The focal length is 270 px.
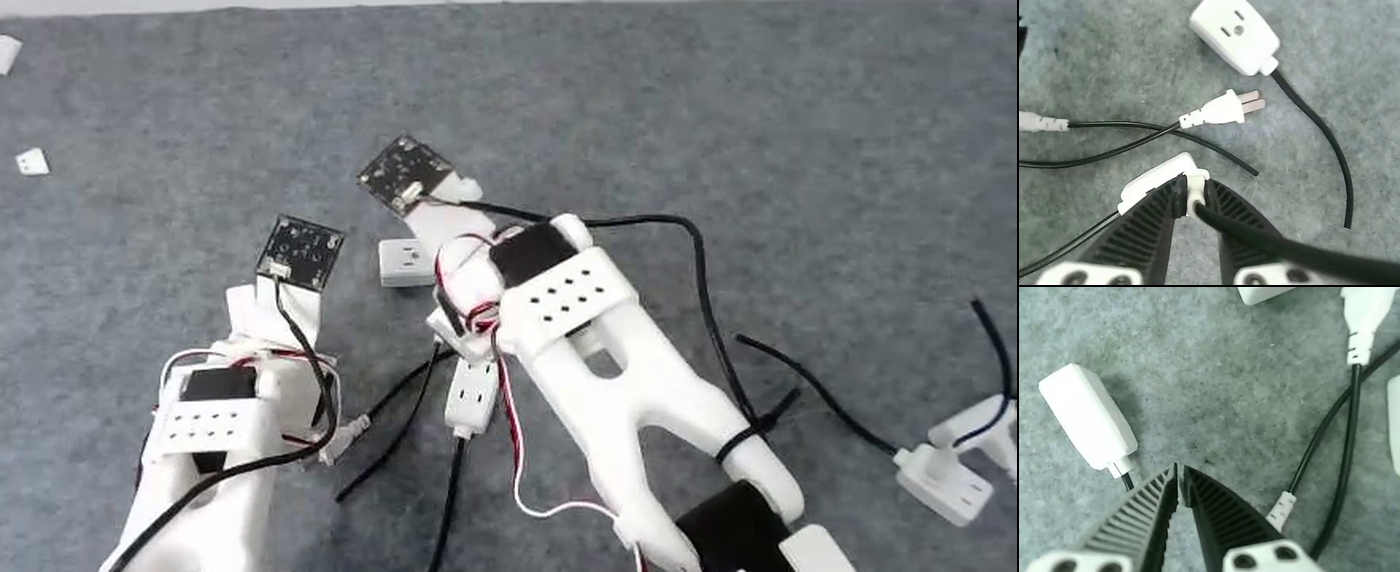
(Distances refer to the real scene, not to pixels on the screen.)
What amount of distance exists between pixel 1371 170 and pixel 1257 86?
0.342 ft

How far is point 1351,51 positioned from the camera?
0.183 m

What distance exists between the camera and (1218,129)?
7.15 inches

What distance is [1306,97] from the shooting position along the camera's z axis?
0.184 m

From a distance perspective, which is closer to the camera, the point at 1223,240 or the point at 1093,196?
the point at 1223,240

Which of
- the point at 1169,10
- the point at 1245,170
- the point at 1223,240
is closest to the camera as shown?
the point at 1223,240

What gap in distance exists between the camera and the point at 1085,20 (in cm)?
16.4

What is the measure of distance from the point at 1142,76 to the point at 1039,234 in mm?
127

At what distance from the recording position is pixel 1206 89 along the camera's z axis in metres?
0.177

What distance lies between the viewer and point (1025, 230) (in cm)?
18.0

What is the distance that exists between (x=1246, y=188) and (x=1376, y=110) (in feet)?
0.351

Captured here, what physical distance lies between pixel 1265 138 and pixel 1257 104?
0.101 ft

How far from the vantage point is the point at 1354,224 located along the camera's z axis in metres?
0.201

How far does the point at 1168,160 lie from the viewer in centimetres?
17.8

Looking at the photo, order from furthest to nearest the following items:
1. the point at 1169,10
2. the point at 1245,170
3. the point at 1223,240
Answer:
the point at 1245,170 → the point at 1169,10 → the point at 1223,240

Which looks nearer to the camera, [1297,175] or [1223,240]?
[1223,240]

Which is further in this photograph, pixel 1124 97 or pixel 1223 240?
pixel 1124 97

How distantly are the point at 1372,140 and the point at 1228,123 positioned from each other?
4.14 inches

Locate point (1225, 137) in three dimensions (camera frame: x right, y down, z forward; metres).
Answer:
(0.007, -0.004, 0.183)

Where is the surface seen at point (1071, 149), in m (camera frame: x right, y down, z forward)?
(-0.093, 0.004, 0.175)

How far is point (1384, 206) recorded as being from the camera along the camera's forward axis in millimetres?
202

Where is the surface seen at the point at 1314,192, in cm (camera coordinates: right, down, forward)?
(7.1, 3.6, 19.5)

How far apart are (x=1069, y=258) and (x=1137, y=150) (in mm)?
89
